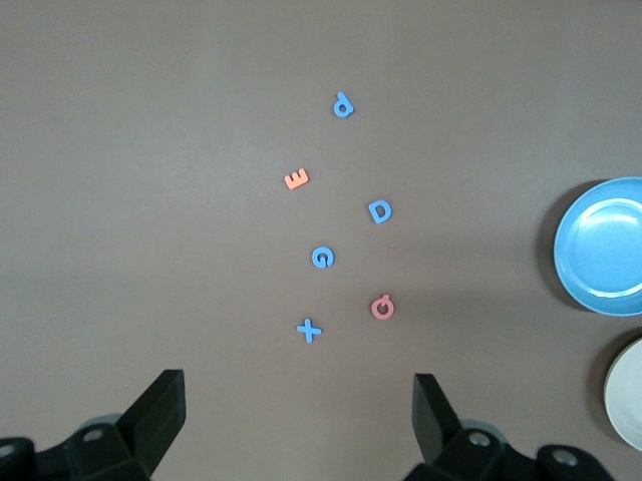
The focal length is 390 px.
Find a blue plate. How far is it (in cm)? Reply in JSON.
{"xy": [598, 239], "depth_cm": 56.5}
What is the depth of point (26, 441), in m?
0.100
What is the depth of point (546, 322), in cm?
58.6
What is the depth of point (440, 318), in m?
0.594
